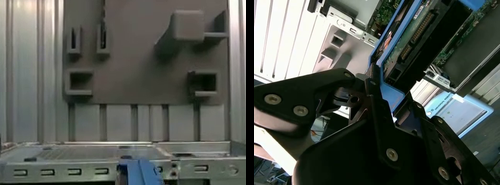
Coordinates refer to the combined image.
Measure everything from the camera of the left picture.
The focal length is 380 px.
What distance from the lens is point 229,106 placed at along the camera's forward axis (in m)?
0.48

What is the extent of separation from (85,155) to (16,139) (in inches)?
6.32

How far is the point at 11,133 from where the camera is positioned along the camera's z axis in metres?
0.47

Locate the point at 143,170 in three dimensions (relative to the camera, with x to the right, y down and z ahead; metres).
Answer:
(0.012, 0.047, 0.229)

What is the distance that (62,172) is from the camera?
30.7 cm

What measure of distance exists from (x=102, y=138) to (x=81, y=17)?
0.15 meters

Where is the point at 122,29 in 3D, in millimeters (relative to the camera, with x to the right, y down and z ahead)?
(-1, -79, 476)

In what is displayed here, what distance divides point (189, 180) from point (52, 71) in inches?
9.33

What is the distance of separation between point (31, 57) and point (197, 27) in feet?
0.75

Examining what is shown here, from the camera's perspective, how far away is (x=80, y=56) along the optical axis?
469 millimetres

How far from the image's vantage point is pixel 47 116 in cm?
47.5

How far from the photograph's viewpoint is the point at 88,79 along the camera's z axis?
459 millimetres

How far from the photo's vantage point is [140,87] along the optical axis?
0.48 metres

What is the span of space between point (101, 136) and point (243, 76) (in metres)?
0.20

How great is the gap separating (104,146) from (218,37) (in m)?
0.18

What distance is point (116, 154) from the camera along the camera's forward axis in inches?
14.16

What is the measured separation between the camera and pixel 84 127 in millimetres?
476

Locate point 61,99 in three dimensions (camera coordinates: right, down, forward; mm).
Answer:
(-77, 8, 477)
